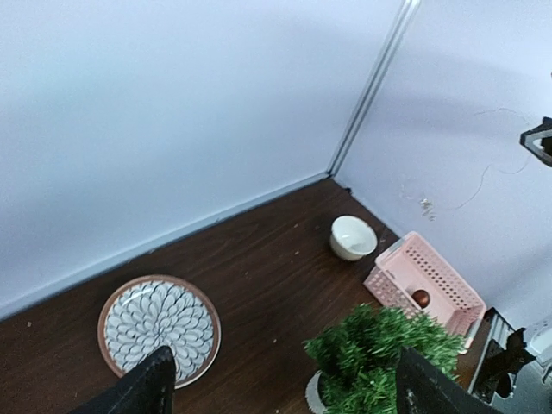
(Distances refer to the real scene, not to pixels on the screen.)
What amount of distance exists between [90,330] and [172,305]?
0.525ft

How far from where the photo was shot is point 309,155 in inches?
32.27

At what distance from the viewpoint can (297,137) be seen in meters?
0.721

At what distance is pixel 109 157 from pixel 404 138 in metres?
0.745

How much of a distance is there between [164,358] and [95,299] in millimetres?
486

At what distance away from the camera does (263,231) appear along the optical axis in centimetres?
68.9

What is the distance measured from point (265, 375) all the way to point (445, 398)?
1.511 ft

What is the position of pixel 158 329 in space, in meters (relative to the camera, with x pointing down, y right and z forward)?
(0.195, -0.215, 0.442)

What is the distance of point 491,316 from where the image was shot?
0.703m

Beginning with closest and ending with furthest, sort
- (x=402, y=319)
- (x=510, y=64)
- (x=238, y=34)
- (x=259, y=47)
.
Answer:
(x=402, y=319)
(x=238, y=34)
(x=259, y=47)
(x=510, y=64)

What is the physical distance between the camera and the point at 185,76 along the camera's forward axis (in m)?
0.391

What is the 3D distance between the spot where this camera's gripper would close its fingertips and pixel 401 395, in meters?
0.043

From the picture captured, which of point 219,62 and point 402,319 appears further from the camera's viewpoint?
point 219,62

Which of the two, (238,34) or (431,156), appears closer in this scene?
(238,34)

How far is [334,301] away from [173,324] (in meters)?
0.333

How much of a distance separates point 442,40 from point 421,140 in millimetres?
289

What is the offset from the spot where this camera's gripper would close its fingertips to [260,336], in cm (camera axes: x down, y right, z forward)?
(16.9, -4.4, 40.7)

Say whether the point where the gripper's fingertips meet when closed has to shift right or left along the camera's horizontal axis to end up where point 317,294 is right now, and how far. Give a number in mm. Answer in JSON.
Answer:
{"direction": "right", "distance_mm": 72}

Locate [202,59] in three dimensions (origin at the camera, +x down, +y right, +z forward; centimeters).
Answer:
(-23.9, -12.5, 38.9)

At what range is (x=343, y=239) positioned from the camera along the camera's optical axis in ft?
2.358

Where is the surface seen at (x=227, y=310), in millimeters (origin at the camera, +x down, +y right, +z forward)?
(179, -106, 520)

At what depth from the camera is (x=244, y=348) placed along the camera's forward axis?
47.6cm

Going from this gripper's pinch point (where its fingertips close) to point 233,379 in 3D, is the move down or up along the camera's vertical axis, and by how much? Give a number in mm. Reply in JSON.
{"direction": "down", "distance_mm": 223}

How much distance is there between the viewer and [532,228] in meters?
0.575

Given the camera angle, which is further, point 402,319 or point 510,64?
point 510,64

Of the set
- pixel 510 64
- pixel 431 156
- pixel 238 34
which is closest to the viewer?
pixel 238 34

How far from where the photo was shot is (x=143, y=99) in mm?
367
